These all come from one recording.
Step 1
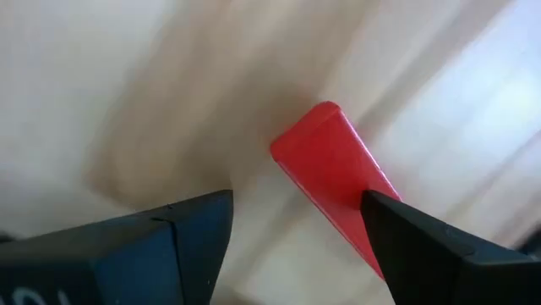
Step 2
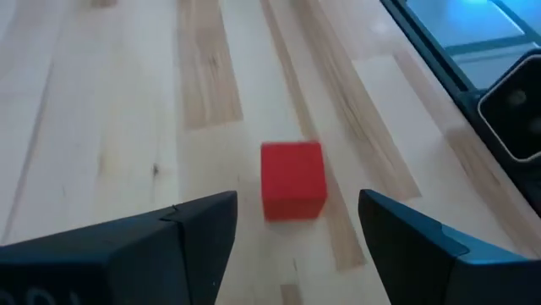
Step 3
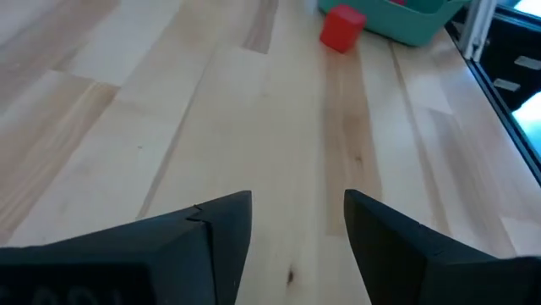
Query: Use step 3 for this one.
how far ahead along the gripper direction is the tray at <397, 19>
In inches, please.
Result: 8.8 inches
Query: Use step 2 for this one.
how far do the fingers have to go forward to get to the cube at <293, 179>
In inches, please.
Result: 0.6 inches
